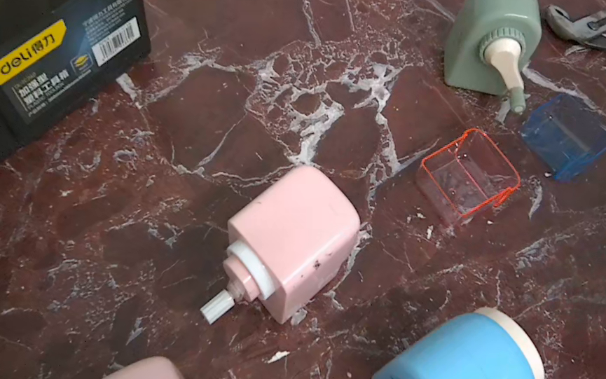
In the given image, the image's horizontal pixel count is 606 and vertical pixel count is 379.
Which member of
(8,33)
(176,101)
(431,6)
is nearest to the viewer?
(8,33)

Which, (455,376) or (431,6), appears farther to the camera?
(431,6)

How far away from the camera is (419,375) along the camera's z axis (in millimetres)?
237

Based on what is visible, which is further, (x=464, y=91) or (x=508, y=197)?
(x=464, y=91)

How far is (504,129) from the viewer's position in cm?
41.7

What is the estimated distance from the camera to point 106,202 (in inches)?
13.62

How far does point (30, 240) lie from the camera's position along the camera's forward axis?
0.327 metres

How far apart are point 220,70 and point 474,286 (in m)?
0.266

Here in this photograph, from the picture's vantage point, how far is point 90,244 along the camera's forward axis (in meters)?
0.331

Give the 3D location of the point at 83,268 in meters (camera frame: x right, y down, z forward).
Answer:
(-0.149, 0.050, 0.323)

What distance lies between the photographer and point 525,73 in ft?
1.482

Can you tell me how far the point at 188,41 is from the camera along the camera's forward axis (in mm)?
424

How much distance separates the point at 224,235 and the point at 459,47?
0.245 meters

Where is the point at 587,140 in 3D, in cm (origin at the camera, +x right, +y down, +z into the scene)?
(25.1, -4.1, 41.2)

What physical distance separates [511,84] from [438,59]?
0.077 metres

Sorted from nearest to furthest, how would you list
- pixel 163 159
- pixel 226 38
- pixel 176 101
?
1. pixel 163 159
2. pixel 176 101
3. pixel 226 38

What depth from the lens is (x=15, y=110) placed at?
32.3 cm

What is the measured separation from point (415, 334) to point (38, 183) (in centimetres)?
28.9

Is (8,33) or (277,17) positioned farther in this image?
(277,17)

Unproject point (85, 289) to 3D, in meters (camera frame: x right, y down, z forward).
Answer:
(-0.144, 0.062, 0.317)

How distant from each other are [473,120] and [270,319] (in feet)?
0.800

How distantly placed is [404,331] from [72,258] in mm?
232

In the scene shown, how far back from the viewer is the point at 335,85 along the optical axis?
0.418 meters
